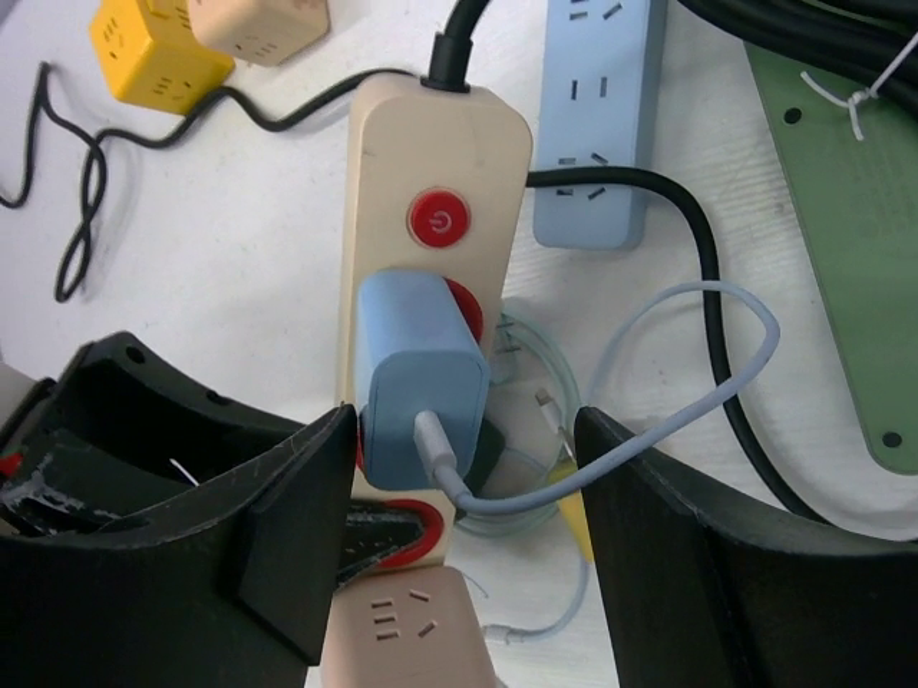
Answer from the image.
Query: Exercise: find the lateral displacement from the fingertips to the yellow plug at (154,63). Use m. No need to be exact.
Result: left by 0.20m
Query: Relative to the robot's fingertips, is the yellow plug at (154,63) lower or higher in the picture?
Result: higher
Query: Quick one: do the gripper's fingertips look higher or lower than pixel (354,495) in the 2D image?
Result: higher
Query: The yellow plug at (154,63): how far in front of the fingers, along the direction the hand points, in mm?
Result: 285mm
